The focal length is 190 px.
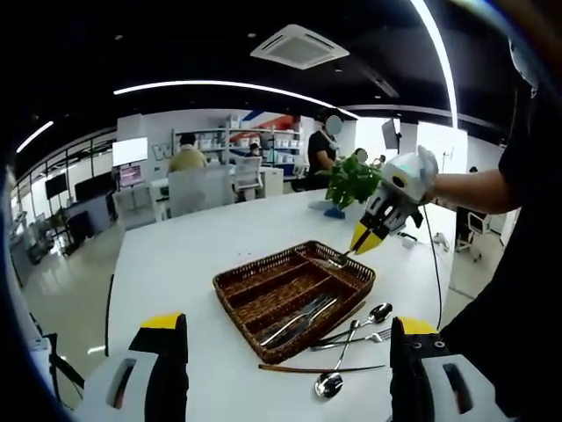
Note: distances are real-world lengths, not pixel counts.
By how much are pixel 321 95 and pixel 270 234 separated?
4912mm

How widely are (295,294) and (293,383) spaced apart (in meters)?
0.23

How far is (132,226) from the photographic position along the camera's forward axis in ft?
4.40

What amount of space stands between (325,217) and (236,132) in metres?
4.54

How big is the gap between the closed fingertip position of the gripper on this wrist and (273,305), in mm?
309

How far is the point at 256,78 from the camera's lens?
2.97 metres

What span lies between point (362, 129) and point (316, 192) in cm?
475.1

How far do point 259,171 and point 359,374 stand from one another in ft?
10.04

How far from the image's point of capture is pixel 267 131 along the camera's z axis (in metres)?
4.75

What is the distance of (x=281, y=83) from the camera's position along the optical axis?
333.5 centimetres

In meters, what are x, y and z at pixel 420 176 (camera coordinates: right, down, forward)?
(0.174, -0.070, 0.201)

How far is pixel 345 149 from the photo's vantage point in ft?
18.02

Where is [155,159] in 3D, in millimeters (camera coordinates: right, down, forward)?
(-3347, -1679, 3436)

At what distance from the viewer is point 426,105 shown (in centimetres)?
273.9

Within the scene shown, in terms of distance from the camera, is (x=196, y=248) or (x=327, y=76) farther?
(x=327, y=76)

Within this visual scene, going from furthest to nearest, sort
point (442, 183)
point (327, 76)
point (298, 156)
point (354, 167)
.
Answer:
point (298, 156)
point (327, 76)
point (354, 167)
point (442, 183)

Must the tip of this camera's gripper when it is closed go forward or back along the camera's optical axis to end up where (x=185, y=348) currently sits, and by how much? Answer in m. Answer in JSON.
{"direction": "back", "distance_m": 0.053}

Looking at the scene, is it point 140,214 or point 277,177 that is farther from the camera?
point 277,177

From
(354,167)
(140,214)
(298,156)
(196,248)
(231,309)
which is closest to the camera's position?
(231,309)

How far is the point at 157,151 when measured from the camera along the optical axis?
133.56 inches

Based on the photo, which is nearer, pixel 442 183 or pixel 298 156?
pixel 442 183

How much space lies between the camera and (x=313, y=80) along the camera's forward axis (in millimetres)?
3160

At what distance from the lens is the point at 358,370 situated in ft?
0.81

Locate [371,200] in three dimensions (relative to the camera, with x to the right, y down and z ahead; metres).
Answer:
(0.136, -0.047, 0.292)

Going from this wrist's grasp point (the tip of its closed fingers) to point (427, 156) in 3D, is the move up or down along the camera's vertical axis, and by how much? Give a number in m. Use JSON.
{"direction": "up", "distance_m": 0.150}

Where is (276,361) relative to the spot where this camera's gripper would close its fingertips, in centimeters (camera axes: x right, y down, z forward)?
(-2.5, 18.9, 14.4)

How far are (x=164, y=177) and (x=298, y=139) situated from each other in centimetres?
410.7
